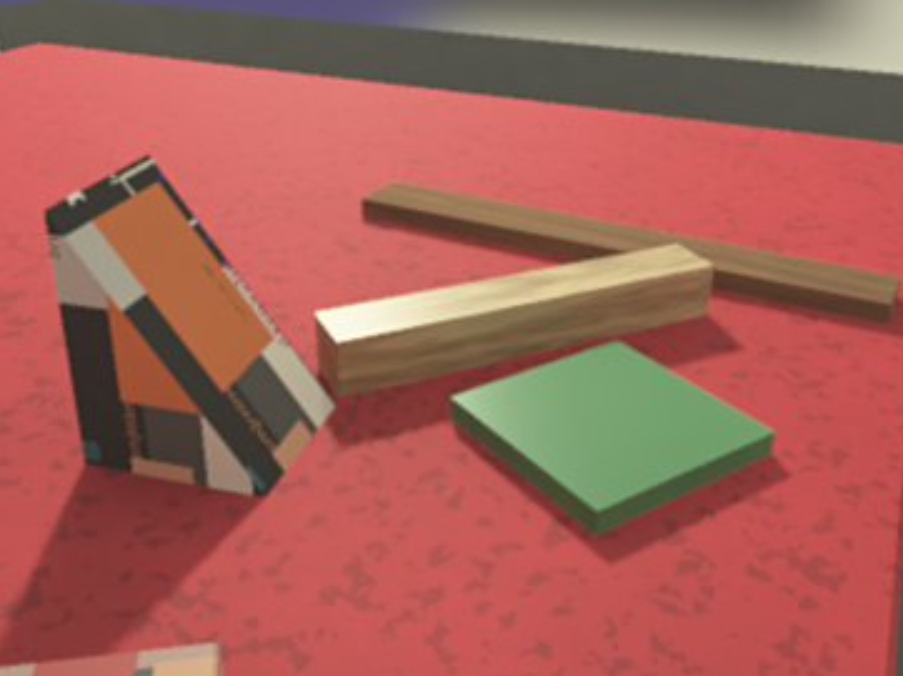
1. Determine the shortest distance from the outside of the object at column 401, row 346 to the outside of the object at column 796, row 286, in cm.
1.0 centimeters
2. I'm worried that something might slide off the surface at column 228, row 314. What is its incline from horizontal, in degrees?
54°
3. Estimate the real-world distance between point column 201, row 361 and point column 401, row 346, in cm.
7.0 centimeters
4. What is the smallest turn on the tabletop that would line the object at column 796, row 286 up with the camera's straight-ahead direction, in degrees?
61°
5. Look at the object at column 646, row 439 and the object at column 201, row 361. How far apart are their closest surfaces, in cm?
3.6 centimeters
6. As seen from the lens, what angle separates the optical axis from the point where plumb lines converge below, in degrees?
62°
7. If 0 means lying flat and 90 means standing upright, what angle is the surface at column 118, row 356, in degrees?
90°
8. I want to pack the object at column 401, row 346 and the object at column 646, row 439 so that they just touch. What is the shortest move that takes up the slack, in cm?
1.5 centimeters
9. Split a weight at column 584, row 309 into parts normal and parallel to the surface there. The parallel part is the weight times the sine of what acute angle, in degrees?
90°
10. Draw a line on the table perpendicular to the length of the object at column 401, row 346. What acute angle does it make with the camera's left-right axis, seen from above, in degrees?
65°
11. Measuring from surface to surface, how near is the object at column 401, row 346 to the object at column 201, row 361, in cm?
0.4 centimeters
